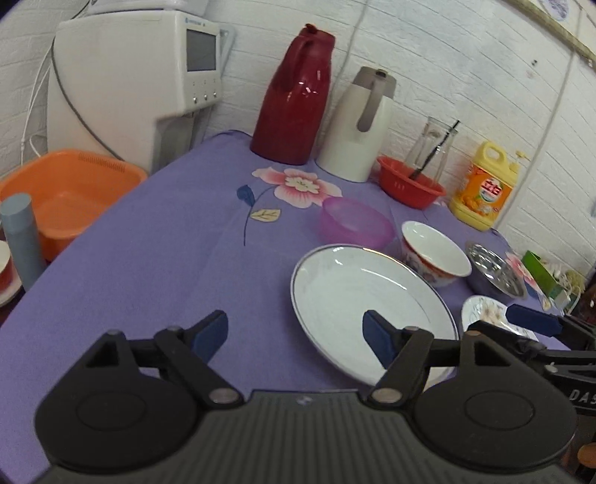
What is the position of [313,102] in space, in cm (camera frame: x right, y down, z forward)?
(1.1, -30.0, 51.9)

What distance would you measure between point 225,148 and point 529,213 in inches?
38.58

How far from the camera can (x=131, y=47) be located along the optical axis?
0.354 meters

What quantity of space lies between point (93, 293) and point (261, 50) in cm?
66.5

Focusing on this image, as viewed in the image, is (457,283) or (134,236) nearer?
(134,236)

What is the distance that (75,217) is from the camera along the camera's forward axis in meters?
0.447

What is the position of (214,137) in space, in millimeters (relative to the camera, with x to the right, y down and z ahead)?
(-208, -245, 561)

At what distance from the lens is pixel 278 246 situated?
315mm

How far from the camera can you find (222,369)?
0.178m

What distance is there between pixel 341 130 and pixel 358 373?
49.3 centimetres

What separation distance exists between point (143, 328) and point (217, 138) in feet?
1.654

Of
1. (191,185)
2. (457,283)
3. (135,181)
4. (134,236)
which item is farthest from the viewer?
(135,181)

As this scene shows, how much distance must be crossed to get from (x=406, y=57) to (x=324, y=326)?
67.8cm

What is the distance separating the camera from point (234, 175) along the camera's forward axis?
42.7 centimetres

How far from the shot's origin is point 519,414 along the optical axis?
4.2cm

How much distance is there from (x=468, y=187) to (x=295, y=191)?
492mm

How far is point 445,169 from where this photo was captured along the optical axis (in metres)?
0.708

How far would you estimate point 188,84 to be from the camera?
43.9 centimetres

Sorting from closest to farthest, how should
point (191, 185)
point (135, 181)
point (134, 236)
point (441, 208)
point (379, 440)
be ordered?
point (379, 440) → point (134, 236) → point (191, 185) → point (135, 181) → point (441, 208)

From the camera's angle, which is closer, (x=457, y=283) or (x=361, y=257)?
(x=361, y=257)

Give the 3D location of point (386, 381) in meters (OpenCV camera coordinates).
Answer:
(0.021, 0.036, 0.067)

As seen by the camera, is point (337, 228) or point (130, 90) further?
point (130, 90)

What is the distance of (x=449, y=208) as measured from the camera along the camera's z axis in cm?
71.3
